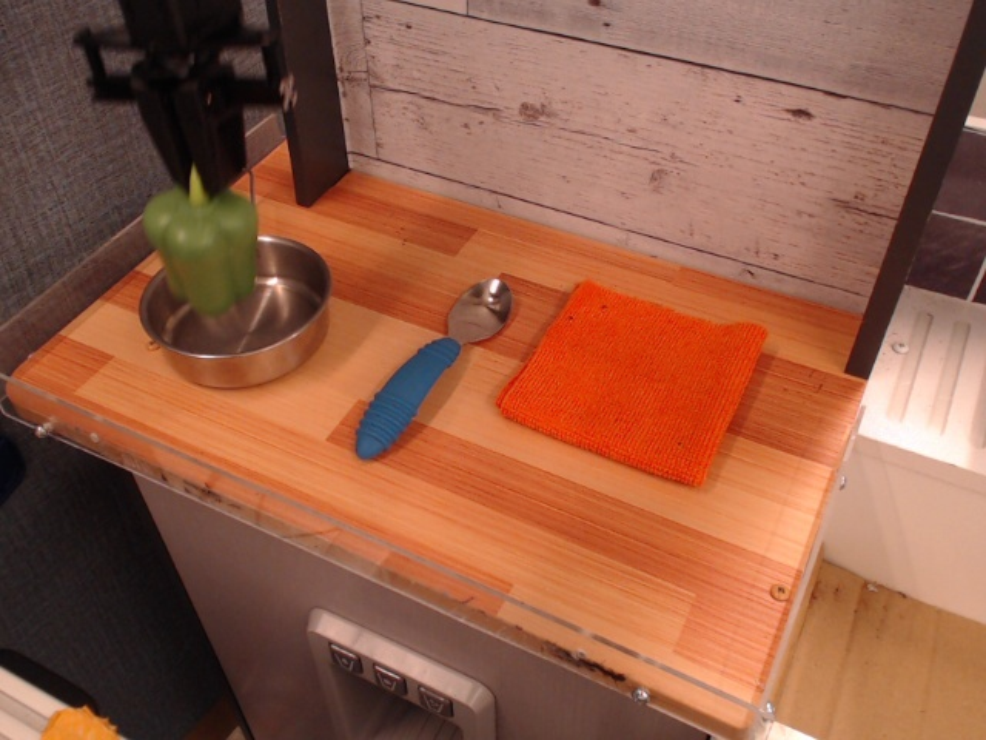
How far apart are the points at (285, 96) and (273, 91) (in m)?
0.007
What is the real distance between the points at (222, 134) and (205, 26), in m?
0.046
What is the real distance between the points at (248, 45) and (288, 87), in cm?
2.4
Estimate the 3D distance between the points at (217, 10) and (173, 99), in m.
0.043
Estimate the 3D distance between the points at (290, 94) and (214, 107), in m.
0.033
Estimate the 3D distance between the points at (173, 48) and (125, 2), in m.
0.025
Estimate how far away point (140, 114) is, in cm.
40.9
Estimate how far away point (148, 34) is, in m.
0.386
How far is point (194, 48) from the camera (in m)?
0.383
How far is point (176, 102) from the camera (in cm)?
41.1
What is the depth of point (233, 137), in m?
0.427
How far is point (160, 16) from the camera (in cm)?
37.8
